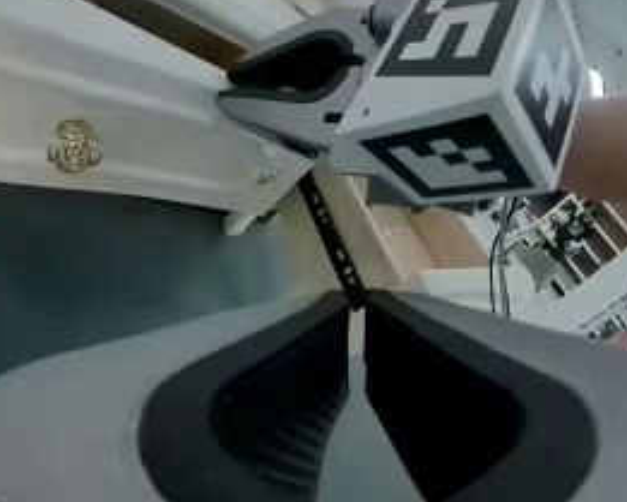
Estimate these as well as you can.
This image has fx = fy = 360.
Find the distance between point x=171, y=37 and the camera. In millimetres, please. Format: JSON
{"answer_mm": 248}
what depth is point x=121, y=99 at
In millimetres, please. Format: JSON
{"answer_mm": 187}
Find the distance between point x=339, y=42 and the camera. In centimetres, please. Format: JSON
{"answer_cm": 17.6}
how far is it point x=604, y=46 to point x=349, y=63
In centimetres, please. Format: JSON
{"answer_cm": 419.7}
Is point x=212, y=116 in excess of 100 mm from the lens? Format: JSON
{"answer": true}
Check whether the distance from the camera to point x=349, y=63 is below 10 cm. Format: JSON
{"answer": false}
